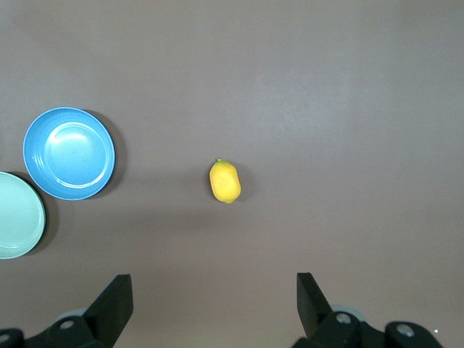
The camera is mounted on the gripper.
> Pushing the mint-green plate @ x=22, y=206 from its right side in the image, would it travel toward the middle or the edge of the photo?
the edge
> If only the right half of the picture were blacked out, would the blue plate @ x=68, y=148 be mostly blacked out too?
no
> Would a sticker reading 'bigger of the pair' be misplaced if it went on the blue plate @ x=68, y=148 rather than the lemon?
no
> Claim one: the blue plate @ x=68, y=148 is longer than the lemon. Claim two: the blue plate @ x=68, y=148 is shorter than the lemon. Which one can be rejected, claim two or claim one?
claim two
